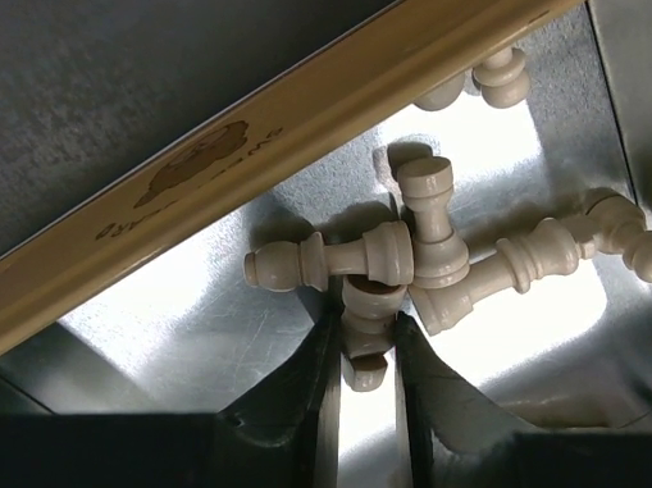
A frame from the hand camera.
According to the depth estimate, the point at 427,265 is 12.6 centimetres from the camera.
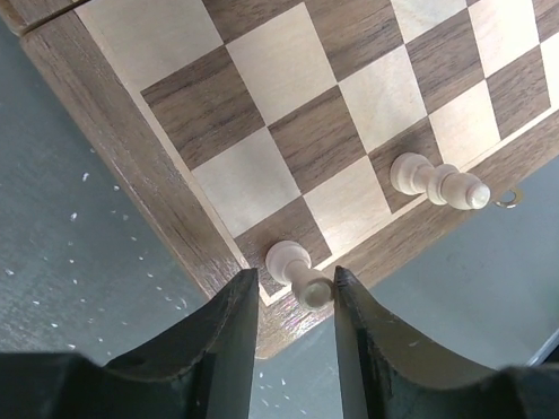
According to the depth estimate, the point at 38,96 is 15.2 centimetres from the camera.
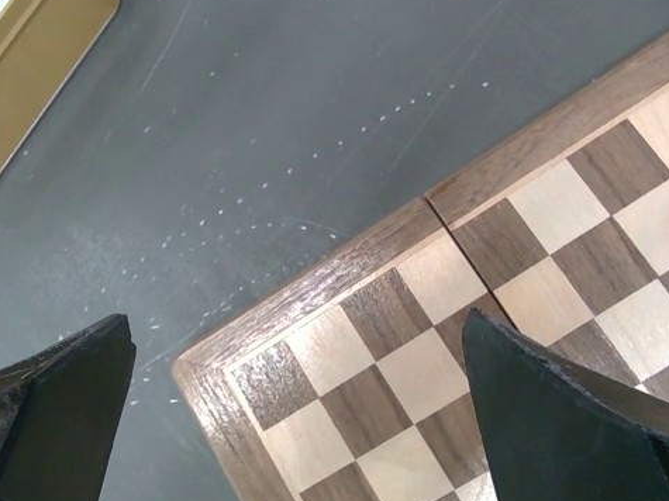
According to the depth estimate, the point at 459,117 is 27.5 centimetres from the camera.
